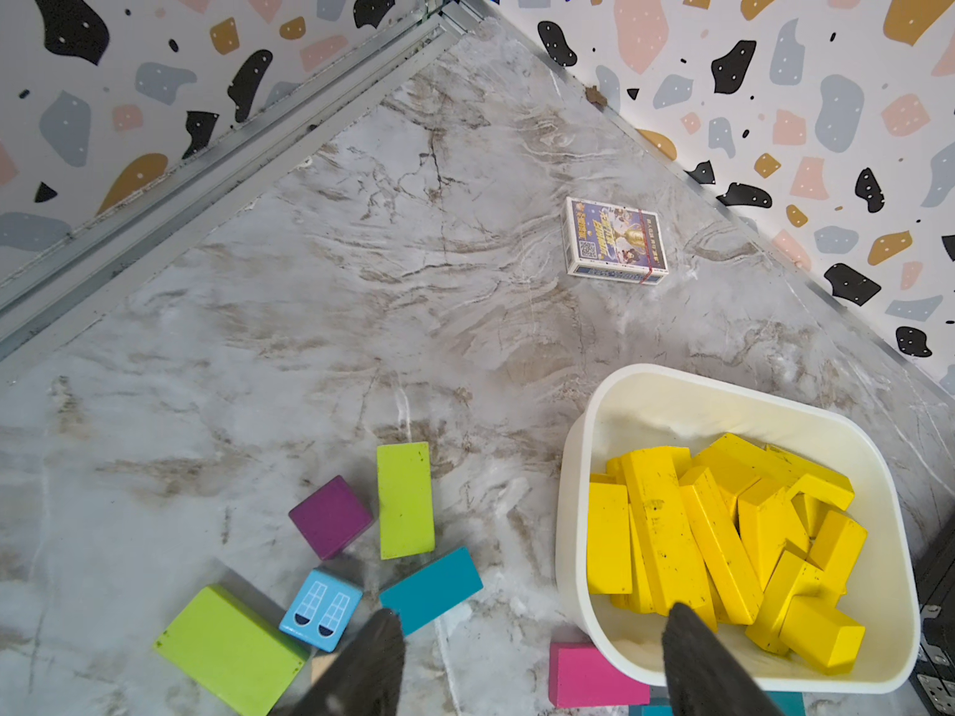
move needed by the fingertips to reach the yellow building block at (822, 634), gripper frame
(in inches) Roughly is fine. Roughly 7 inches to the right, 6 inches down and 4 inches forward.
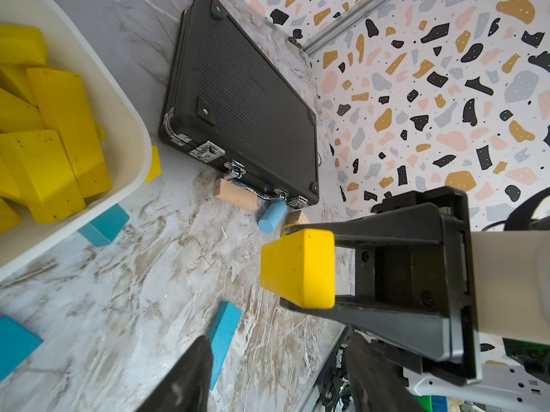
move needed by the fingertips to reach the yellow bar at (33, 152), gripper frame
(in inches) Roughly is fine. Roughly 7 inches to the left, 2 inches up and 4 inches forward.
